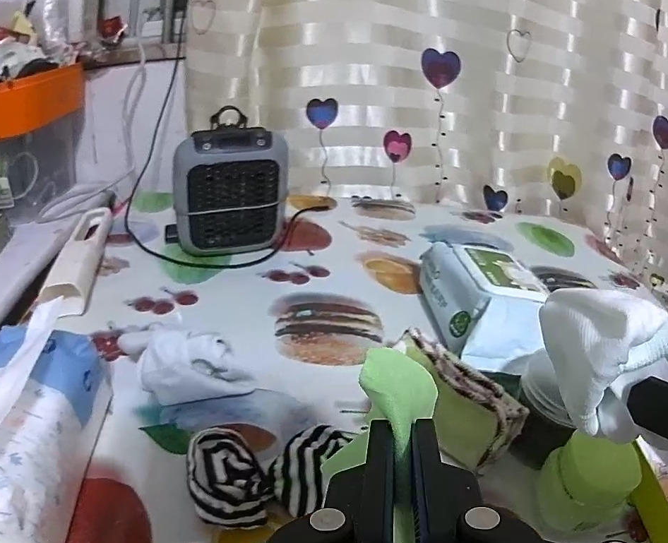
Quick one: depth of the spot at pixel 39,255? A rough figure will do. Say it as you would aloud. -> forty-six centimetres
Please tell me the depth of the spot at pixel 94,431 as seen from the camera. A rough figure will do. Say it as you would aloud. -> twenty-five centimetres
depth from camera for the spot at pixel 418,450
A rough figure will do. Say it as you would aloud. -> ten centimetres
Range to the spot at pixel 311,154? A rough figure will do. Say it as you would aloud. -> sixty-three centimetres
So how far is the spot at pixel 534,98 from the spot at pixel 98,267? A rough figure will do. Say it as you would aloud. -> sixty-five centimetres
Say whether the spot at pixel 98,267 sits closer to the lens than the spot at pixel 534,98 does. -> yes
